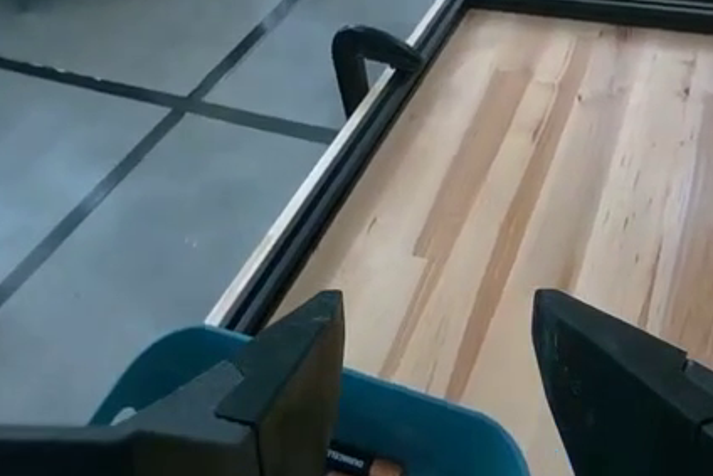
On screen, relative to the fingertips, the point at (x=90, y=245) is higher.
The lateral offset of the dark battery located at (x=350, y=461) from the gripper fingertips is 3 cm to the left.
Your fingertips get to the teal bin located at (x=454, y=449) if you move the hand 2 cm to the right, 14 cm down and 11 cm forward.
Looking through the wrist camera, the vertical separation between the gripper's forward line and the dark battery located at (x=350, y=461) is 16 cm down.
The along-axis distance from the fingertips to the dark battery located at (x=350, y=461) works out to 13 cm.
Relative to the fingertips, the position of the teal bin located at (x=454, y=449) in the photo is lower.
